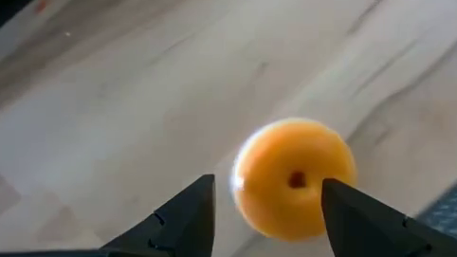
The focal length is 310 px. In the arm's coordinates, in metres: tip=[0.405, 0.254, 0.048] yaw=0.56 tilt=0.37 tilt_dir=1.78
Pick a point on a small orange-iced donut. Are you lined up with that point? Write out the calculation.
Small orange-iced donut: pixel (294, 154)
Going straight down, the gripper lands at: (265, 183)
Offset right in the image ≈ 0.012 m
Offset up in the image ≈ 0.013 m
Image right, in the arm's axes = (cos(yaw), sin(yaw)) = (cos(0.56), sin(0.56)) = (0.847, 0.531)
Image up, in the arm's axes = (-sin(yaw), cos(yaw)) = (-0.531, 0.847)
Move = offset right · image right + offset up · image up = 0.012 · (0.847, 0.531) + 0.013 · (-0.531, 0.847) = (0.003, 0.017) m
Goal = tip + move = (0.405, 0.254) + (0.003, 0.017) = (0.408, 0.271) m
Distance to move = √(0.003² + 0.017²) = 0.017 m
Lined up (within 0.02 m)? 0.017 < 0.02, so yes
